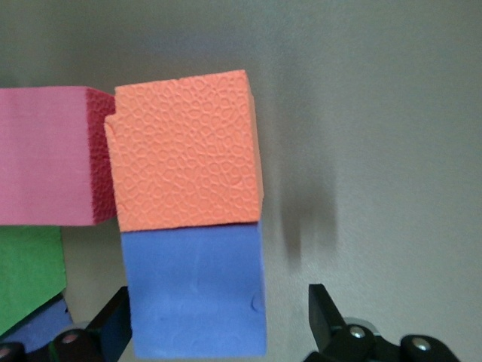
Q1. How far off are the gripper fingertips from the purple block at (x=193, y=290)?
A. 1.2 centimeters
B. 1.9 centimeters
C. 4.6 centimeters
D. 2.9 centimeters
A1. C.

